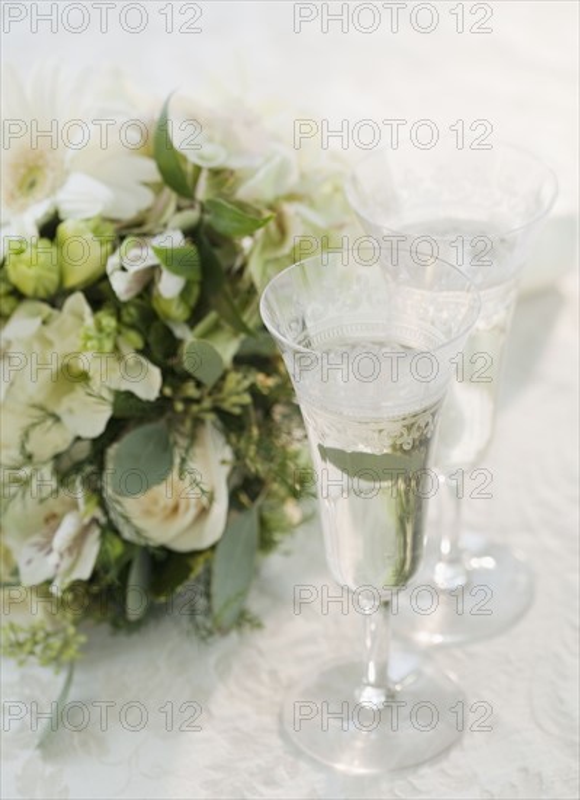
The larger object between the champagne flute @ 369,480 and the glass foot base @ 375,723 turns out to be the champagne flute.
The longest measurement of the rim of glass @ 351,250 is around 2.9 inches.
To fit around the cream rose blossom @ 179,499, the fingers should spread 2.0 inches.
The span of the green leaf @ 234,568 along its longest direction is 1.9 inches.
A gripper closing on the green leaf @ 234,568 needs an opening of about 0.6 inches.
